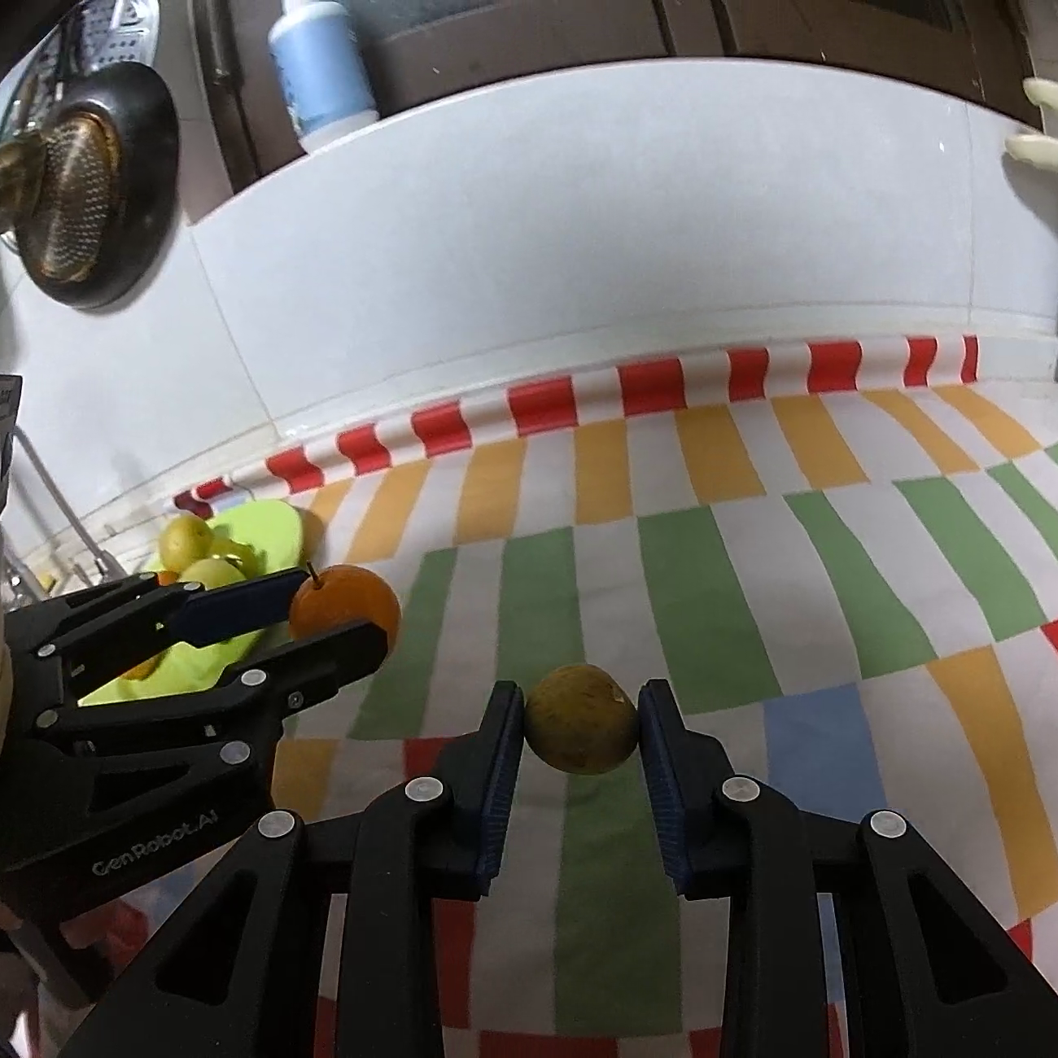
To grasp the big yellow-green fruit at [579, 721], the gripper must open about 3 cm.
The depth of the big yellow-green fruit at [579, 721] is 11 cm.
The camera sees the orange at [335, 596] at a depth of 15 cm.
